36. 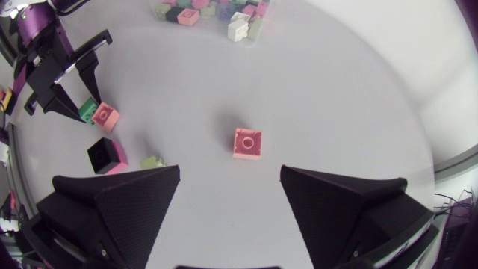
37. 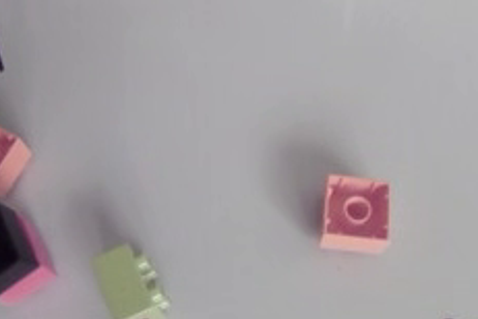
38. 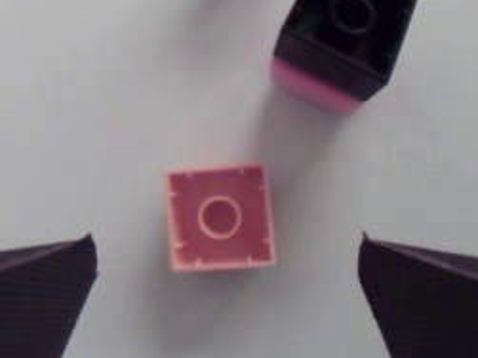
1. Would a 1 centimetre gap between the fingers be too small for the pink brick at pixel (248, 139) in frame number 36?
Yes.
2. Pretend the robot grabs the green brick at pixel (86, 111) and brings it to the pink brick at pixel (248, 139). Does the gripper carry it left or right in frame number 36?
Right.
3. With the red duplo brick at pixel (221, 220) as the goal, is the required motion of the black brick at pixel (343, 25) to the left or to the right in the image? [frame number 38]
Left.
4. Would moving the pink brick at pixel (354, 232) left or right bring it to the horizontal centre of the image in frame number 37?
Left.
